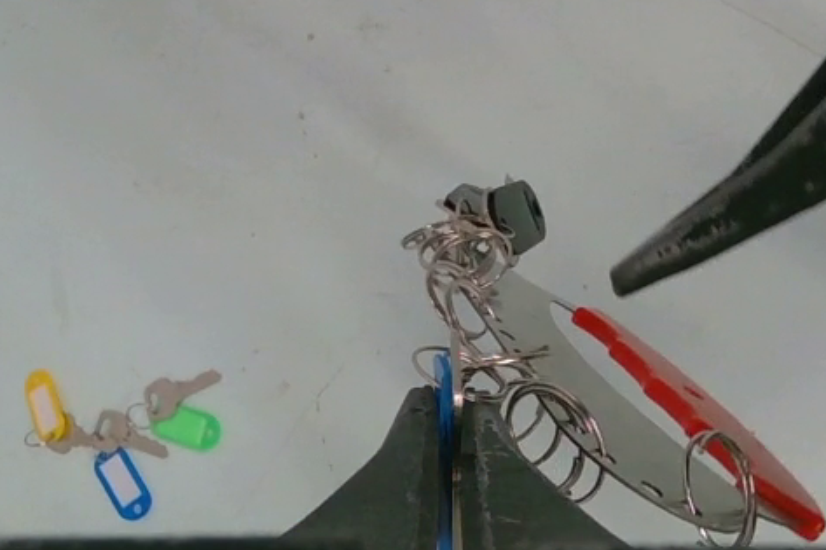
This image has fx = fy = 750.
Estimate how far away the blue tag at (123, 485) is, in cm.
46.9
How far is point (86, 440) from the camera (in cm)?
46.9
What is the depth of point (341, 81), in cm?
43.3
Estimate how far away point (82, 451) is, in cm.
47.1
